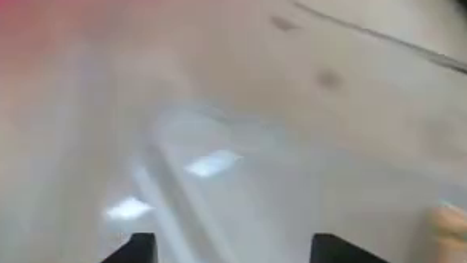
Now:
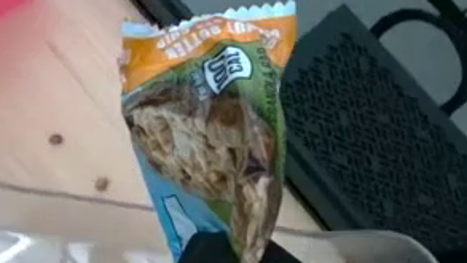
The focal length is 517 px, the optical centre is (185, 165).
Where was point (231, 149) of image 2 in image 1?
moved
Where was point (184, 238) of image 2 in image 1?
moved
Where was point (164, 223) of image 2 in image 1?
moved
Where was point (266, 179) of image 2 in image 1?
moved
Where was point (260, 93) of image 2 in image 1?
moved
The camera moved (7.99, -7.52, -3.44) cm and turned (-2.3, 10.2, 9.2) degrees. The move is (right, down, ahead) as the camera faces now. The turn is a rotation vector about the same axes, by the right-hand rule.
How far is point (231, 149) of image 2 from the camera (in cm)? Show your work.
In image 1: it moved, so can't triangulate
Estimated depth ≈ 10.2 cm
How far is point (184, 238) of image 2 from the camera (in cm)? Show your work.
In image 1: it moved, so can't triangulate
Estimated depth ≈ 11.1 cm
